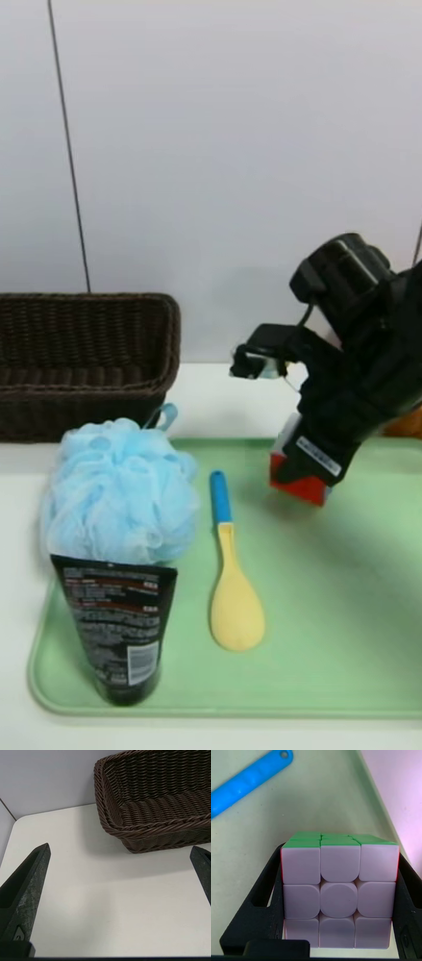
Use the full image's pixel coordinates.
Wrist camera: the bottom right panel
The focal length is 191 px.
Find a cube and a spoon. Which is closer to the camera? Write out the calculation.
Cube: at (338, 887), depth ≈ 10.1 cm
Spoon: at (216, 800), depth ≈ 13.0 cm
Depths: 10.1 < 13.0
Closer to the camera: cube
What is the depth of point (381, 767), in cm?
15.4
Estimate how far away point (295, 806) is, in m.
0.147
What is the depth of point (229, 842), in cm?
14.4
